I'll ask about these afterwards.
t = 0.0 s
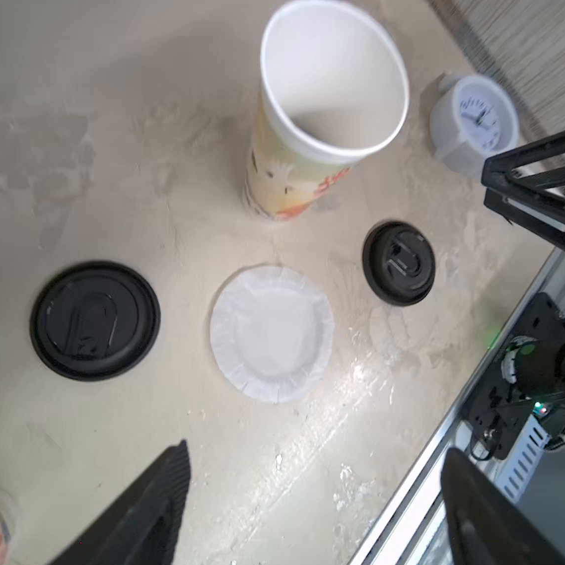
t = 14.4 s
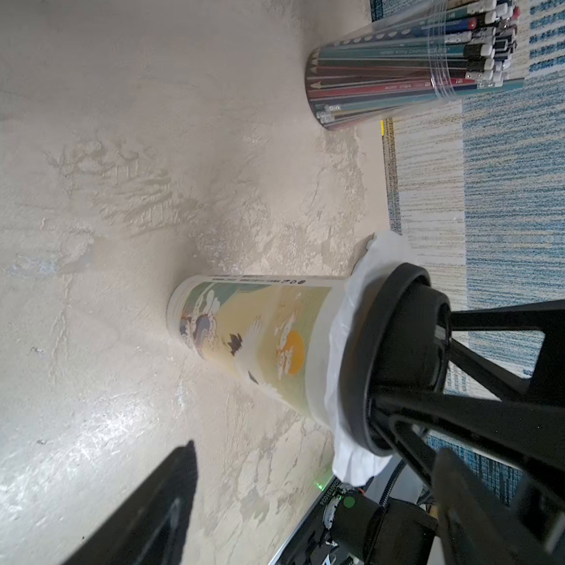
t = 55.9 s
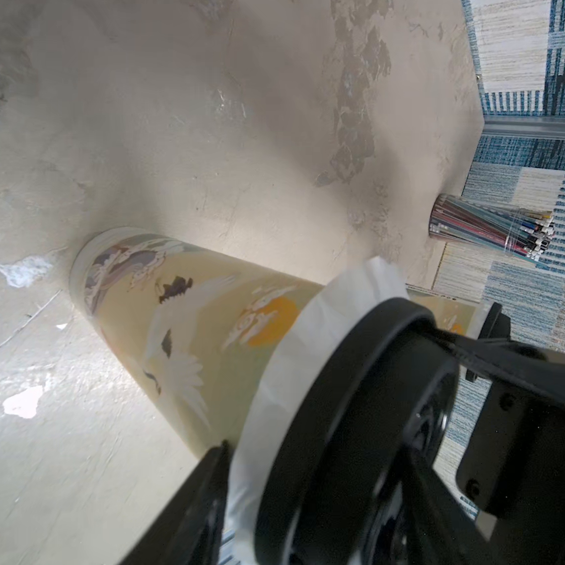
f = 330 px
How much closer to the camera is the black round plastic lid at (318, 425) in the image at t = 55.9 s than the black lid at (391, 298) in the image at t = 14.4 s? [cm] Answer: 7.6 centimetres
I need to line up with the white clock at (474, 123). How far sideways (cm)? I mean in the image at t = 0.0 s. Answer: 19.7 centimetres right
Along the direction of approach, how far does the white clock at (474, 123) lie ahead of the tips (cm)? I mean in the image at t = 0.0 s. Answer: 38.8 centimetres
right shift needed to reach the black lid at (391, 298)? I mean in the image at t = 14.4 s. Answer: yes
